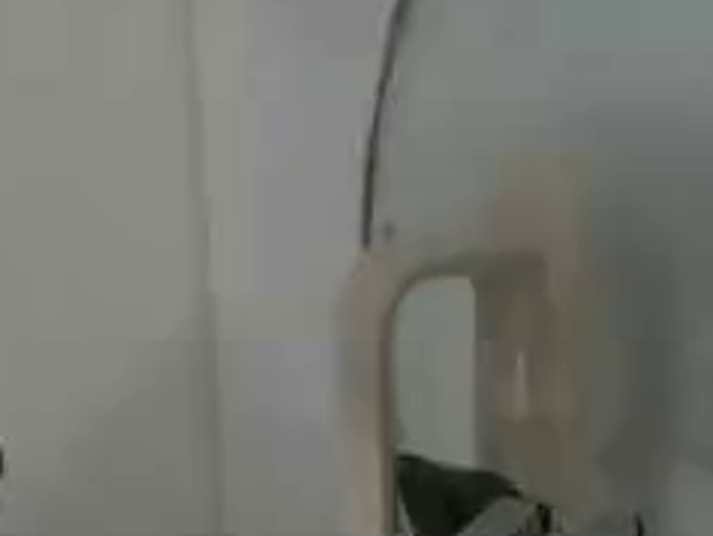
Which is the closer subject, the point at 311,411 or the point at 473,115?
the point at 473,115

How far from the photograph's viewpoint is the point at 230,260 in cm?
57.7

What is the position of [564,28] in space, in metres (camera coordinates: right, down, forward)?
(0.049, -0.058, 0.253)

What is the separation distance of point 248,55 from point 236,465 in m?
0.27

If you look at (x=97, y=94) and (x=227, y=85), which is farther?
(x=97, y=94)

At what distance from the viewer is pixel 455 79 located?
303 mm

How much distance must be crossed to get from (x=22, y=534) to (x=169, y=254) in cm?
20.4

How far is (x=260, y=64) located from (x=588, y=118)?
0.26m

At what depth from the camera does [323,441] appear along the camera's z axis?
1.544ft

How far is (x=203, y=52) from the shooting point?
57.2cm

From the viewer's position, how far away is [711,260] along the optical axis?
0.22 meters

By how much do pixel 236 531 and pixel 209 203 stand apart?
22.5cm

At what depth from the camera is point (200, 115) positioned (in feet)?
1.96

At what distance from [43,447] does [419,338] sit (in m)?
0.35

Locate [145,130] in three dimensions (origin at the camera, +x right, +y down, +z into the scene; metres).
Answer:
(-0.129, -0.084, 0.596)

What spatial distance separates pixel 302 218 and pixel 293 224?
0.01 m

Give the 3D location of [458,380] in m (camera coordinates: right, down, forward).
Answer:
(0.030, 0.035, 0.325)

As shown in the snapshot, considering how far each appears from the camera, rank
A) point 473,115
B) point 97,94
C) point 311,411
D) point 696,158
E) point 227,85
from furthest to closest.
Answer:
point 97,94, point 227,85, point 311,411, point 473,115, point 696,158

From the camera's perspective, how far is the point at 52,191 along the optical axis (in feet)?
1.91

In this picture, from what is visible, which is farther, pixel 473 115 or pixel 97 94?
pixel 97 94

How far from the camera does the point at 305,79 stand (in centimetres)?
42.8

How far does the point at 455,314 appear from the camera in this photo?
32.1 centimetres

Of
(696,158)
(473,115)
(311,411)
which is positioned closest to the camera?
(696,158)
